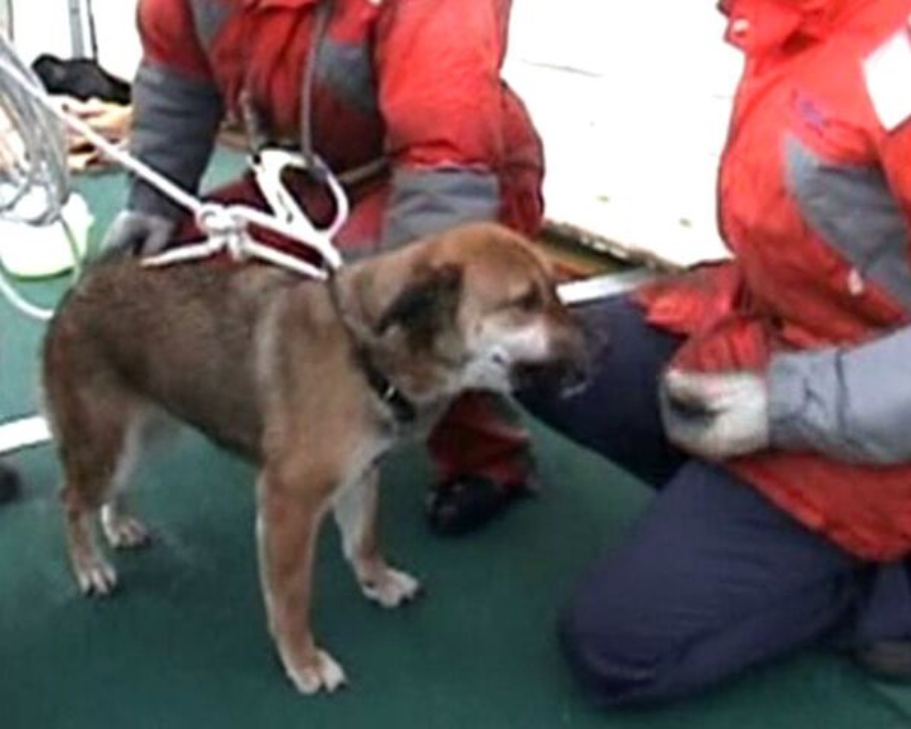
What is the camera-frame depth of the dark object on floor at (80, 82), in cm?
389.6
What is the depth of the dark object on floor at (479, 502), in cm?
212.3
